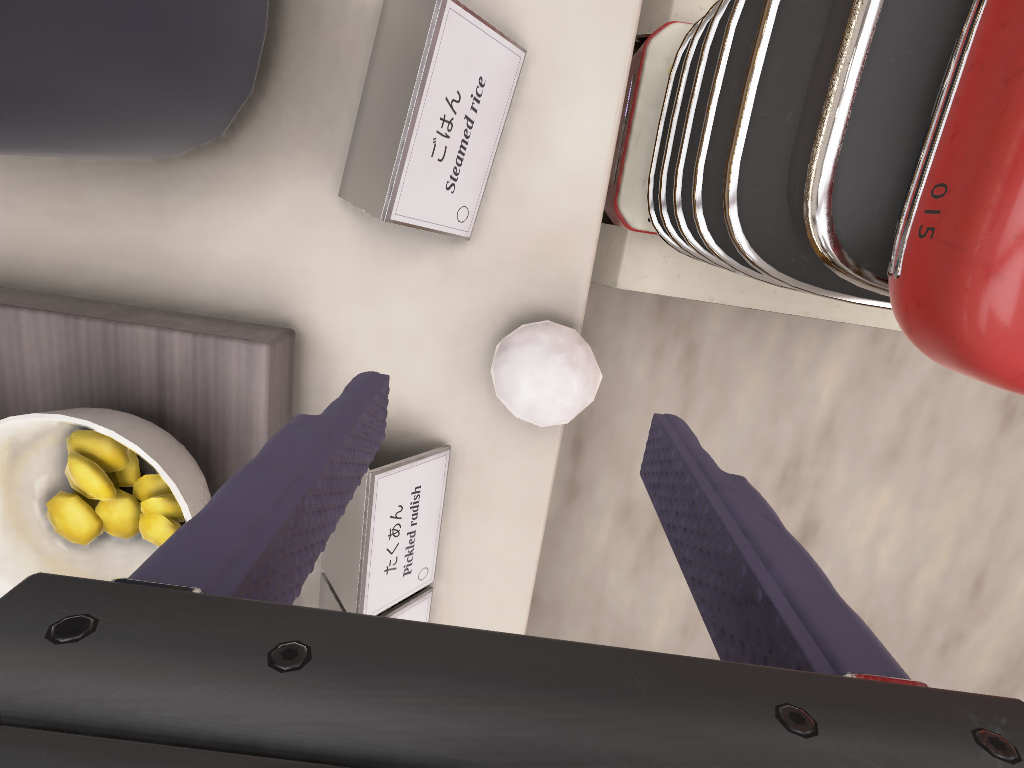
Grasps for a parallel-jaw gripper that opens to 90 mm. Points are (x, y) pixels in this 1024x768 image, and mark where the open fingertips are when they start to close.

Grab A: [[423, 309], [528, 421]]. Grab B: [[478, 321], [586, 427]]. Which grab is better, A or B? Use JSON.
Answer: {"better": "B", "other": "slips"}

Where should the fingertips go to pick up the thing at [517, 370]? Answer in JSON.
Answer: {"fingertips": [[476, 376], [616, 356]]}

